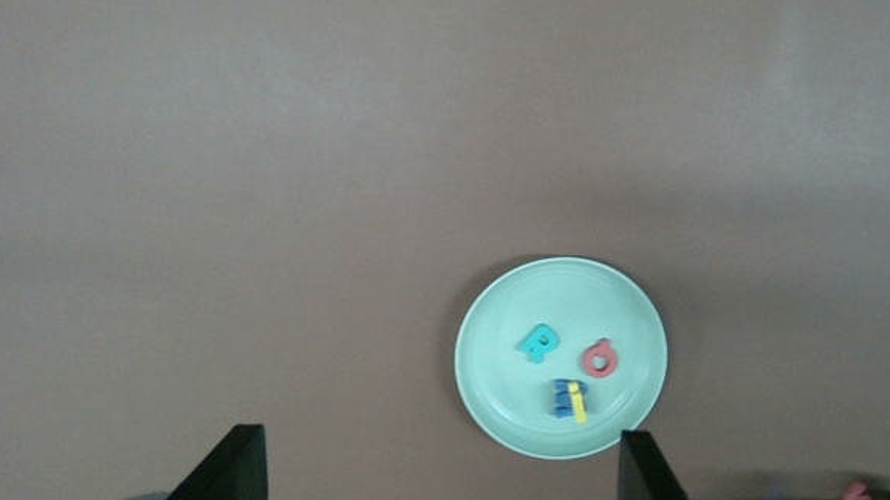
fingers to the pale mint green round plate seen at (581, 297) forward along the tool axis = 409 millimetres
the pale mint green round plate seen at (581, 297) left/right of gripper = right
